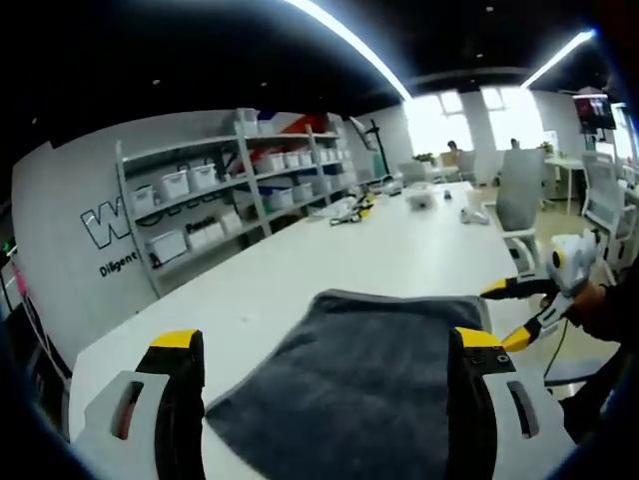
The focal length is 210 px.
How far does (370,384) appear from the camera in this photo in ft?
0.746

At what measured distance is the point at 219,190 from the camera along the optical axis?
2.631 metres

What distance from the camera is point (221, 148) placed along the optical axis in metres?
2.387

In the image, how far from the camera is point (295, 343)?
341mm

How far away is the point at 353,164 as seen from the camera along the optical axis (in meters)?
5.654

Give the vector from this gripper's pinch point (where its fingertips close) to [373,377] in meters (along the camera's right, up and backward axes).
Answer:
(0.070, -0.136, -0.112)

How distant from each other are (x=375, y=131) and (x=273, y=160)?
1522 millimetres

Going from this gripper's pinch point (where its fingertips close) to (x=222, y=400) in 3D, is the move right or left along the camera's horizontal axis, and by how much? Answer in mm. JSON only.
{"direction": "left", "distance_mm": 146}

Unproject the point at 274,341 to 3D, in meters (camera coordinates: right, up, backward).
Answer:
(-0.097, -0.201, -0.374)

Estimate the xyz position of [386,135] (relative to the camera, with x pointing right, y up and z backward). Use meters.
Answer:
(1.803, 2.936, -5.357)

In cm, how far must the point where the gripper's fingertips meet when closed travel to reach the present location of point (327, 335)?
25.0

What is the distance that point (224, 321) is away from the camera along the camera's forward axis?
18.81 inches

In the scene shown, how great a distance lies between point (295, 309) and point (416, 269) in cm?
30.9

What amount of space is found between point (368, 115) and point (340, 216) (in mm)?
5674

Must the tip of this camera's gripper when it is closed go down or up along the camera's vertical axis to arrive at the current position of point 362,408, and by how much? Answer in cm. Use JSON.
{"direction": "down", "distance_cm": 15.5}

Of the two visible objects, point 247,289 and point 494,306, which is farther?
point 247,289

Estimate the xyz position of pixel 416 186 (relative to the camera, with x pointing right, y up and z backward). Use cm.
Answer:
(47.4, 26.6, -98.5)

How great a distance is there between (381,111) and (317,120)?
6.740 feet

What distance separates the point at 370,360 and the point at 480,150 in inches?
245.68

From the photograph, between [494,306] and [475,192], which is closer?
[494,306]

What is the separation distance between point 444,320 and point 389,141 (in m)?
6.091

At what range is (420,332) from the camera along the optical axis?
0.286 metres

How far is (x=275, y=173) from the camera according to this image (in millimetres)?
2730

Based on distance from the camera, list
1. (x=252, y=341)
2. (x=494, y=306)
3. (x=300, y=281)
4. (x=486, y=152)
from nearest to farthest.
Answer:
(x=494, y=306) < (x=252, y=341) < (x=300, y=281) < (x=486, y=152)

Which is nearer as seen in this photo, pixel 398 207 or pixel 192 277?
pixel 398 207

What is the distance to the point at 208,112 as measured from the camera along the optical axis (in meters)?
2.427

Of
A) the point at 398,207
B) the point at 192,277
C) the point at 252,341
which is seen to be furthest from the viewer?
the point at 192,277
